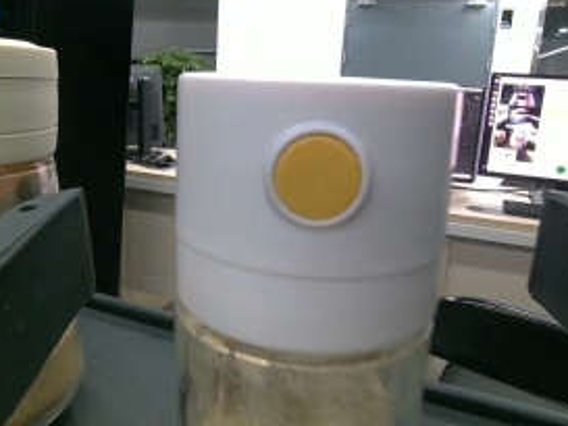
Planning a pinch grasp on the yellow button: how wide is it in meters? Tell me briefly.
Roughly 0.016 m.
What's the distance to the cream-lidded jar at column 311, row 215 from the camera position in meters? Tell me briefly.
0.084 m or so.
camera to the yellow button distance pls
Measure in meters. Tell me briefly.
That's 0.082 m.
